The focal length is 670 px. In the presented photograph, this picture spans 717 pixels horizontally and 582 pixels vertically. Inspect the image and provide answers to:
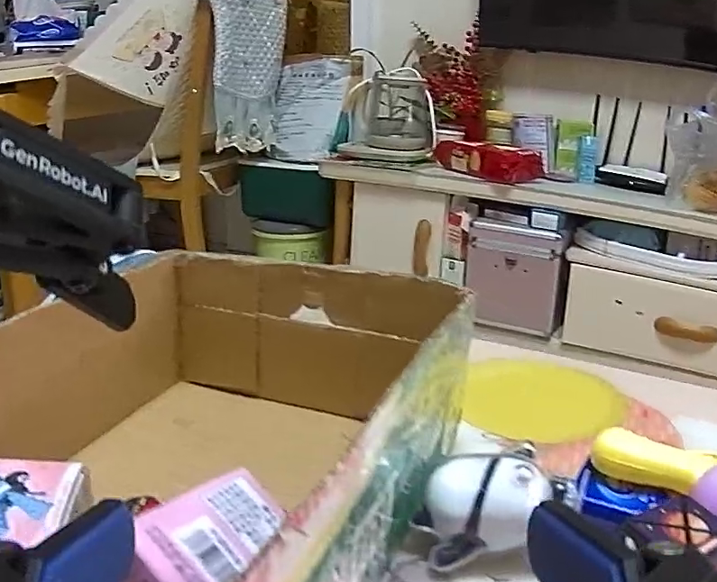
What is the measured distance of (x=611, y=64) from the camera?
143.7 centimetres

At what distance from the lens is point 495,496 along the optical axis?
0.915 ft

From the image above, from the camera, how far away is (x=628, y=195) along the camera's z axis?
1328 mm

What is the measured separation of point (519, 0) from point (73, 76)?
1036mm

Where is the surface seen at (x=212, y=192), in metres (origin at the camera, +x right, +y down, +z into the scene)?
(-0.363, -0.250, 1.645)

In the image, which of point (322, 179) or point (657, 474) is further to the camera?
point (322, 179)

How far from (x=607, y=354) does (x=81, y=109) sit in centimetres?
128.4

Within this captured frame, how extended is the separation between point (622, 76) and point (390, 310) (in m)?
1.32

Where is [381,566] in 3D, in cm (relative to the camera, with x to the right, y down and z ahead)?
(1.0, 11.9, 27.3)

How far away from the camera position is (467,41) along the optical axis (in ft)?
5.17

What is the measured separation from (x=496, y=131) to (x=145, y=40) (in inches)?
32.47

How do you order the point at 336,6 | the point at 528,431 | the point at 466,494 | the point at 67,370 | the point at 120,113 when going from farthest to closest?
the point at 336,6 → the point at 120,113 → the point at 528,431 → the point at 67,370 → the point at 466,494

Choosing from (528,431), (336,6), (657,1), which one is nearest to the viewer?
(528,431)

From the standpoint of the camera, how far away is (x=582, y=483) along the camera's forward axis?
12.52 inches

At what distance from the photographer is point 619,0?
1343 millimetres

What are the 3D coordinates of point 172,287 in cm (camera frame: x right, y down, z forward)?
(-12.3, -0.3, 43.4)

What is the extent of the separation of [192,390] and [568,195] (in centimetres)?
103.9

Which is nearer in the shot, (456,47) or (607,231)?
(607,231)

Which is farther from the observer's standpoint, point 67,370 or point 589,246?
point 589,246

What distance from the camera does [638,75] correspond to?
55.65 inches

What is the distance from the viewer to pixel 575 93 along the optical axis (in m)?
1.49

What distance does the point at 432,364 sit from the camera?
28.7 cm

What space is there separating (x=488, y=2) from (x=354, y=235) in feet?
2.15
